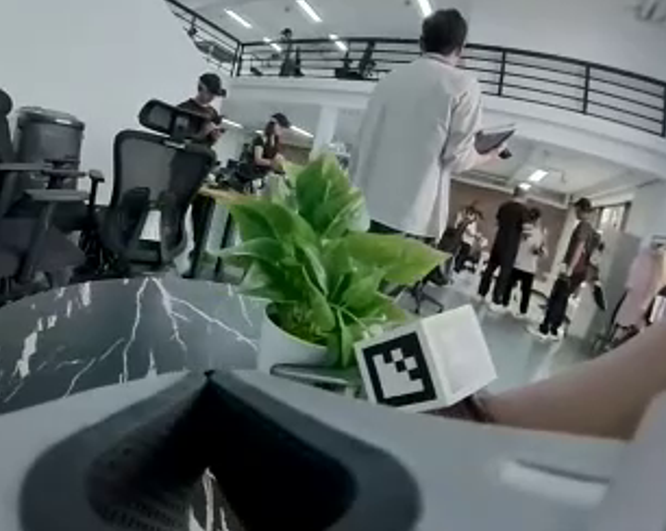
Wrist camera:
<question>Check which of the surface at (205, 323) and the surface at (199, 114) is farther from the camera.</question>
<answer>The surface at (199, 114).</answer>
<question>What distance is the surface at (29, 29) from the camera at? Round it. Say it as you would aloud.</question>
<answer>One hundred fifty-nine centimetres.</answer>
<question>I'd like the distance from the camera to the surface at (42, 20). Round it. Say it as you would aloud.</question>
<answer>One hundred sixty-seven centimetres.</answer>
<question>What's the depth of the surface at (303, 94) in this frame? Round it. Say it as you would aloud.</question>
<answer>Five hundred eighty-one centimetres.</answer>
<question>Depth estimate for the surface at (136, 255), please. Round it. Say it as you would aloud.</question>
<answer>One hundred forty-three centimetres.</answer>
<question>How far off is the surface at (242, 314) from whoever took this picture? Round it. Say it as you would aloud.</question>
<answer>Fifty-seven centimetres.</answer>
